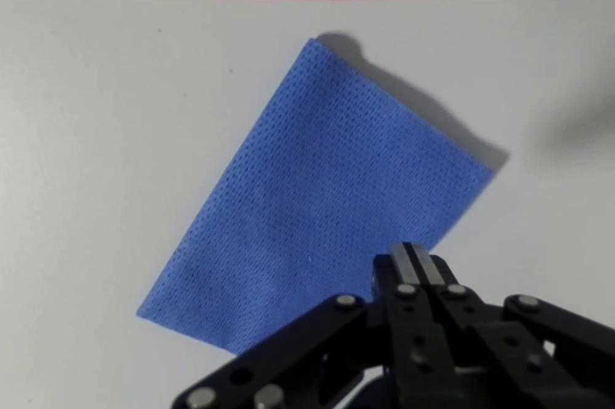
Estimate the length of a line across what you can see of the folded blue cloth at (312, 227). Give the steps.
Physical size: about 19.8 cm
Opposite edges: (222, 348), (416, 88)
Size in pixels = sqrt((416 - 222)^2 + (348 - 88)^2) = 324 px
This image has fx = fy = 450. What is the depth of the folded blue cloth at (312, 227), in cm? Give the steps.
Distance = focal length * physical size / size in pixels = 450 * 19.8 / 324 = 27.5 cm
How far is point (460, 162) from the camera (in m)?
0.26
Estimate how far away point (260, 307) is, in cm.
28.1
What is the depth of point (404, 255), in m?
0.16
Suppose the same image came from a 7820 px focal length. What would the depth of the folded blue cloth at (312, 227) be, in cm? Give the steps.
Distance = focal length * physical size / size in pixels = 7820 * 19.8 / 324 = 477.9 cm
